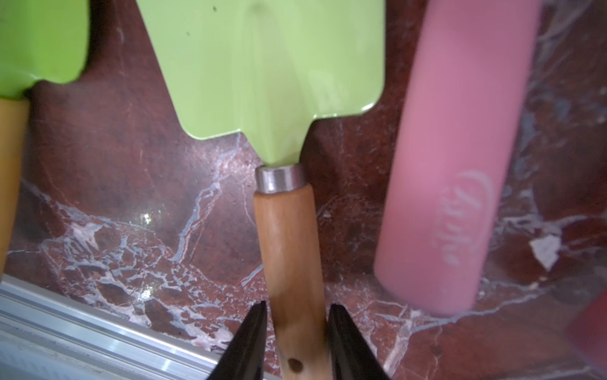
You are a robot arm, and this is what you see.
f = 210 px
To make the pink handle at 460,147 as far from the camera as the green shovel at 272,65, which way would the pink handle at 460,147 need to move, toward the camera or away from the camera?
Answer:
away from the camera
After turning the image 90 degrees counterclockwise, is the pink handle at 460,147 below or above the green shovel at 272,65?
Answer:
above
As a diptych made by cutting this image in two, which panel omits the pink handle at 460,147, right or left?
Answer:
left
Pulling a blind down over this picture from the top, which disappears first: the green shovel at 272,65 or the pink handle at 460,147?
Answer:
the green shovel
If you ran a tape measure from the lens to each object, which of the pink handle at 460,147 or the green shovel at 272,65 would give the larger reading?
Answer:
the green shovel
